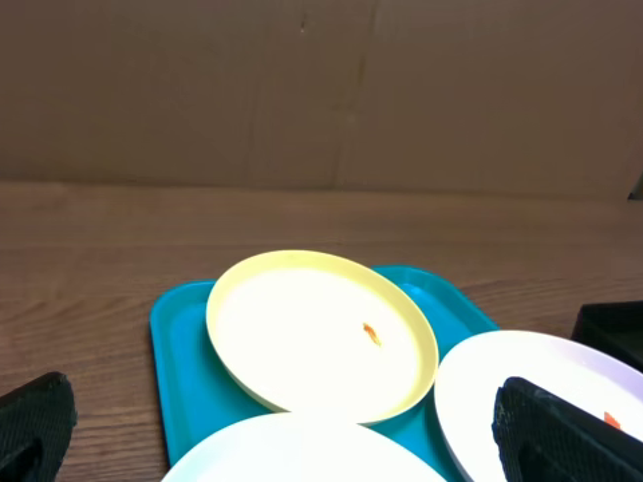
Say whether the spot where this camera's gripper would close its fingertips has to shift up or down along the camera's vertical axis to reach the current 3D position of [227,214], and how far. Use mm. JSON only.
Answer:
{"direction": "up", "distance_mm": 67}

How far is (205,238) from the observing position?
1.584 ft

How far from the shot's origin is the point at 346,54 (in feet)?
1.92

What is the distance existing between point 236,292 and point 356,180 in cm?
38.7

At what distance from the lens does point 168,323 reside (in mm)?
343

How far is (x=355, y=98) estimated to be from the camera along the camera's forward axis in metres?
0.62

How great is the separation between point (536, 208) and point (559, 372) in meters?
0.50

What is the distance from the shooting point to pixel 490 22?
63.7 centimetres

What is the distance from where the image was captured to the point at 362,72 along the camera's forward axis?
0.61 meters

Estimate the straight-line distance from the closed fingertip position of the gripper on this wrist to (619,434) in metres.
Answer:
0.06

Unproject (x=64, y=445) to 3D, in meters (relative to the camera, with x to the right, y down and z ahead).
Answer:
(-0.055, 0.044, 0.088)

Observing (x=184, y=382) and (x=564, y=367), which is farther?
(x=564, y=367)

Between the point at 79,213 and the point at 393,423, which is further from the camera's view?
the point at 79,213

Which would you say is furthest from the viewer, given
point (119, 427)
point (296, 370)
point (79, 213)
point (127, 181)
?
point (127, 181)

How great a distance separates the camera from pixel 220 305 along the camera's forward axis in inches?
13.41

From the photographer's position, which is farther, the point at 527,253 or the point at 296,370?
the point at 527,253

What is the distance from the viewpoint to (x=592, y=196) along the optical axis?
2.978ft

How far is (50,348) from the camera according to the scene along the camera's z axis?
0.30m

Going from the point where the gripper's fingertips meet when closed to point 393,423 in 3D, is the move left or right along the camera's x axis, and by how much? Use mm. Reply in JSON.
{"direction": "right", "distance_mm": 58}

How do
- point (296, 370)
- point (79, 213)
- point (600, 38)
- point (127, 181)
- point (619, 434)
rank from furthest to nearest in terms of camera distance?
point (600, 38) → point (127, 181) → point (79, 213) → point (296, 370) → point (619, 434)

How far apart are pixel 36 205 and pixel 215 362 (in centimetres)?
31.8

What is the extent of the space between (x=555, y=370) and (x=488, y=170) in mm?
489

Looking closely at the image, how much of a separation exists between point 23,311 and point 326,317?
9.78 inches

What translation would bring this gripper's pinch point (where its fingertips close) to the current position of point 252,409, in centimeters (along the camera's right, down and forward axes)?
(-3.8, 8.1, 19.8)

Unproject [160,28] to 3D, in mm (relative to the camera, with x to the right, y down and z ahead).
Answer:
(-188, -247, 490)

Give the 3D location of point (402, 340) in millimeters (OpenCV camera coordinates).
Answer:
(67, 84, 370)

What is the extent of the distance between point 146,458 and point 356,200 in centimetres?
49.1
